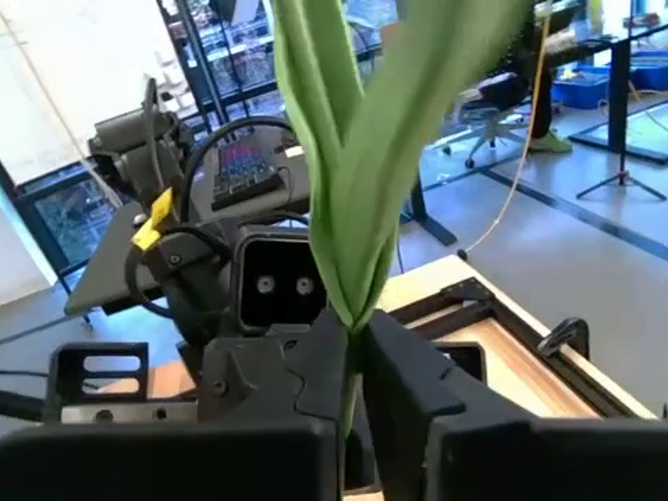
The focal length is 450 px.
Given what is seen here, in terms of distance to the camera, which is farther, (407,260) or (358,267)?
(407,260)

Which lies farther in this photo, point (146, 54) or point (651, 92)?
point (651, 92)

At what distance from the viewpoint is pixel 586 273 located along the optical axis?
7.008 feet

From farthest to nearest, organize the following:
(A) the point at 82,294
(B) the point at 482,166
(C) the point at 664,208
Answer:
(B) the point at 482,166 > (C) the point at 664,208 > (A) the point at 82,294

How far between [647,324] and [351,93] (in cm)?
210.0

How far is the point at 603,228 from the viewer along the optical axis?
2.392 metres

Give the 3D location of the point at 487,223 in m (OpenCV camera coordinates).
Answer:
(0.909, -0.161, 2.718)

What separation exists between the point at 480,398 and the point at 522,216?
2.864m

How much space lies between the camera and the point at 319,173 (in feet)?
0.313

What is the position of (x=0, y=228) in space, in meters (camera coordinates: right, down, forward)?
(-2.336, -0.152, 3.055)

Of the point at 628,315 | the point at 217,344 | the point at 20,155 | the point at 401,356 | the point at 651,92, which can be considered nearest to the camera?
the point at 401,356

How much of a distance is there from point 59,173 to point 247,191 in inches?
97.24

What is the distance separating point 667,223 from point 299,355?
2785 mm

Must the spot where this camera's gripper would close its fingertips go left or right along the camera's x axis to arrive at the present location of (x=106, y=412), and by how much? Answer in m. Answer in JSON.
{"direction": "left", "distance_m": 0.097}

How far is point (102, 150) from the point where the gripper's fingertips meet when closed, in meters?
0.352

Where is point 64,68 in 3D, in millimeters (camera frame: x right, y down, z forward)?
(-1593, -1075, 2595)

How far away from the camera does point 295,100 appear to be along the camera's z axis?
91 millimetres

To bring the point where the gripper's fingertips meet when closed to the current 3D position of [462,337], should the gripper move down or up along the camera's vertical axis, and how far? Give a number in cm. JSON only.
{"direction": "down", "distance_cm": 10.6}

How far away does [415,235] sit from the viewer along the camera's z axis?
279.6 cm

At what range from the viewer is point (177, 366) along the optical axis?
2.498ft

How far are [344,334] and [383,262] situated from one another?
0.019 metres

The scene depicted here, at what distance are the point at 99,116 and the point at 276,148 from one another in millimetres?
2103

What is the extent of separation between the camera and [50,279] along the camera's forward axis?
10.786ft

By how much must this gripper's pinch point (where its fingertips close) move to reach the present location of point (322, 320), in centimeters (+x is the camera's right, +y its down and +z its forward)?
(-0.9, -0.4, -1.2)

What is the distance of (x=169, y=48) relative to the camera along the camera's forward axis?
278.5cm

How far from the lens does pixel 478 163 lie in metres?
3.450

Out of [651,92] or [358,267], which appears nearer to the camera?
[358,267]
